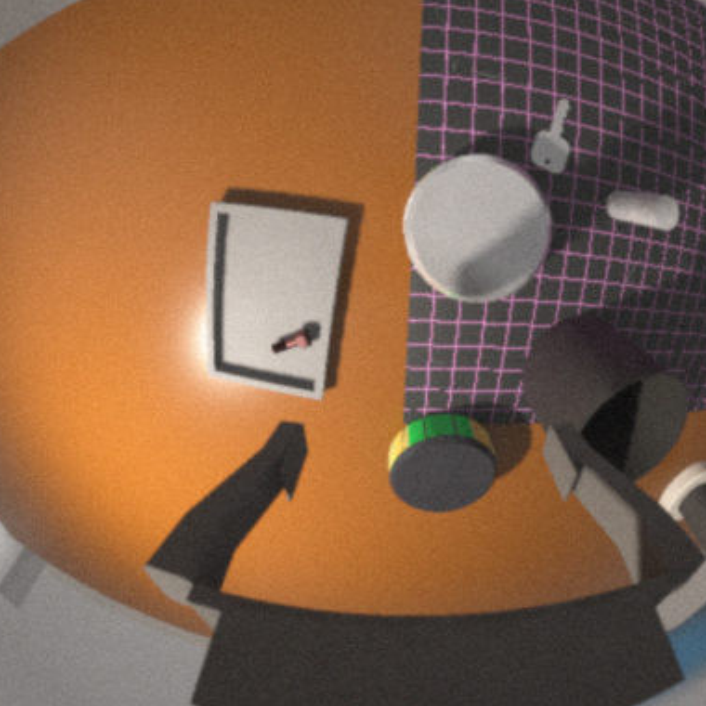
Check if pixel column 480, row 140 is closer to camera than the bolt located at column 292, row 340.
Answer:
yes
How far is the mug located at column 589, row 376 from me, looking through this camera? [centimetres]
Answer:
The camera is 16.8 cm from the mug located at column 589, row 376.
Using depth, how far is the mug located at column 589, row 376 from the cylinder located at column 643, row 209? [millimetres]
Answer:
About 106 mm, straight-line.
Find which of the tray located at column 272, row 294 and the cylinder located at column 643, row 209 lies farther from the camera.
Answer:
That would be the tray.
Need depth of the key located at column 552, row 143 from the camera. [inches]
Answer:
Around 6.9 in.
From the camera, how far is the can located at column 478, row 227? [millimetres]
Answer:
About 177 mm from the camera.
